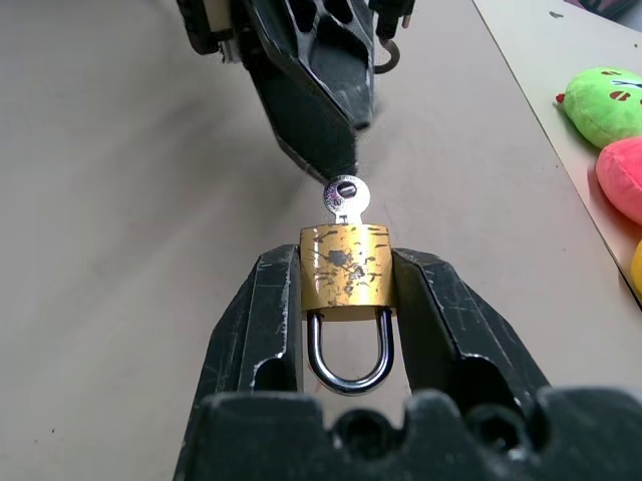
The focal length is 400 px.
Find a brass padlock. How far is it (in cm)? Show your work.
Location: (346, 255)
Edges: (345, 175), (350, 394)
Apparent span = sqrt((350 - 345)**2 + (394 - 175)**2) = 219 px
Physical span ~ 5.9 cm
Distance from the camera = focal length * physical span / apparent span = 400 * 5.9 / 219 = 10.8 cm
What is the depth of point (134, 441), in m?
0.126
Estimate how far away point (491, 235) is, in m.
0.237
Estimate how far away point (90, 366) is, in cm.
13.4
